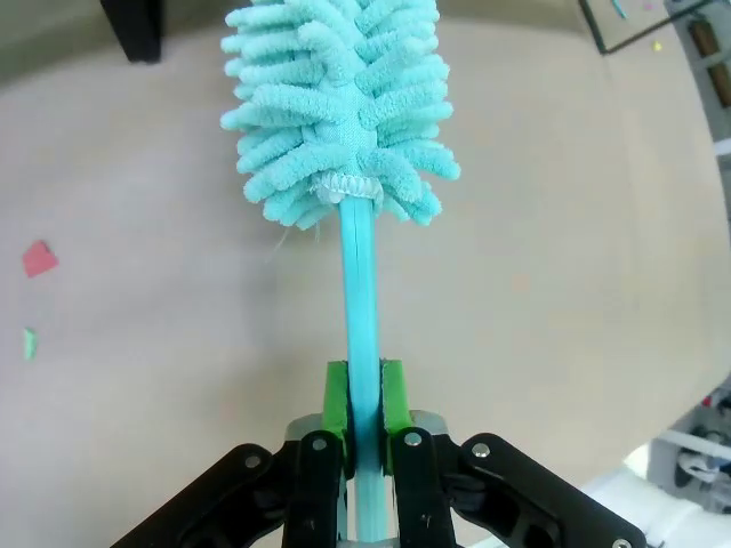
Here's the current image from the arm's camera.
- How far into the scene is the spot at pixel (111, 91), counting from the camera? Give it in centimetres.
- 20.9 cm
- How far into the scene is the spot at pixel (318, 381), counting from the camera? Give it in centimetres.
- 24.9 cm
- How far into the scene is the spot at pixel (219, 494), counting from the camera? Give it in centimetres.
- 8.6 cm
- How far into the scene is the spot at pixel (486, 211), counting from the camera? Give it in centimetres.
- 27.9 cm
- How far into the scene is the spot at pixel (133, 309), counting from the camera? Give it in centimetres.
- 21.8 cm
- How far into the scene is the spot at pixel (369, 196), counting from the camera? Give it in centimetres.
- 11.5 cm
